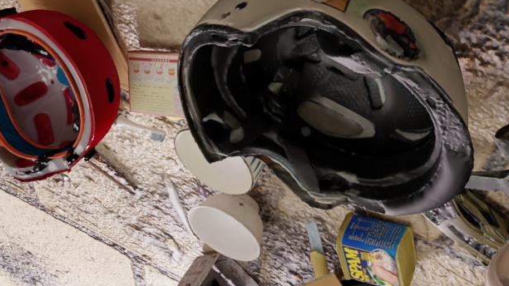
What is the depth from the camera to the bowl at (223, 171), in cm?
96.5
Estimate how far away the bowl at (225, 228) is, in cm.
110.2
